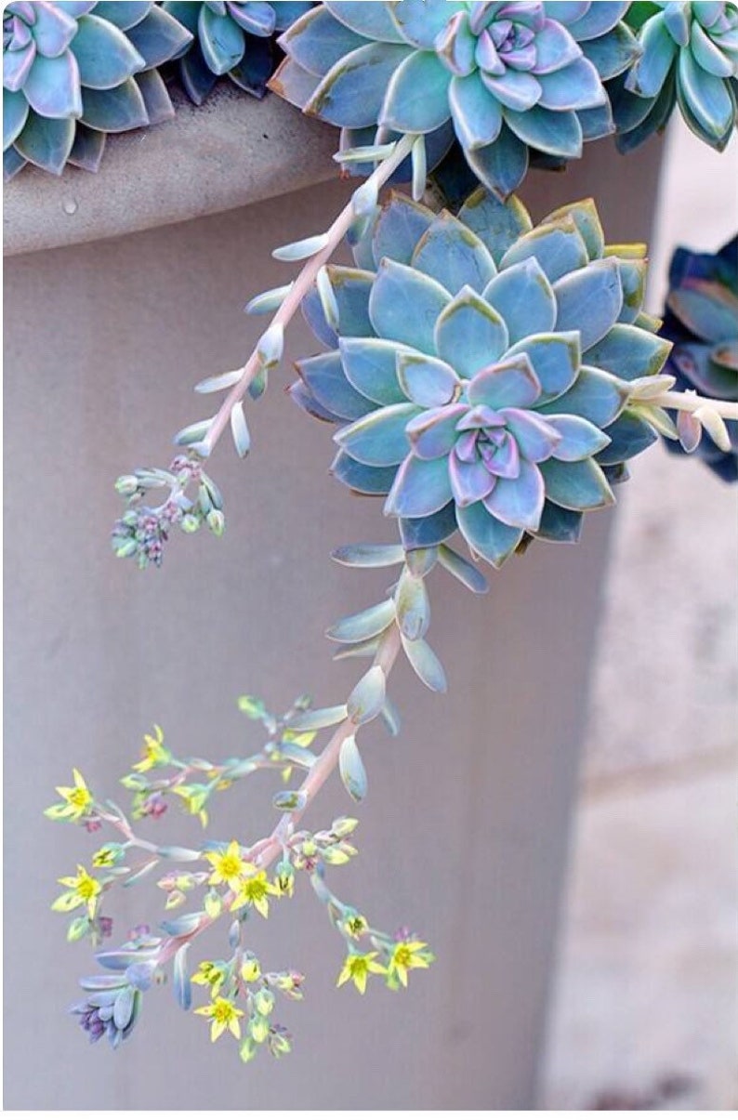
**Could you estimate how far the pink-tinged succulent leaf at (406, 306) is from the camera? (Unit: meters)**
I'd estimate 0.677 m.

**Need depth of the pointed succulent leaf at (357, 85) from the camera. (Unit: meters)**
It's 0.702 m away.

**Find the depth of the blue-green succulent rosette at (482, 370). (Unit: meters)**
Roughly 0.662 m from the viewpoint.

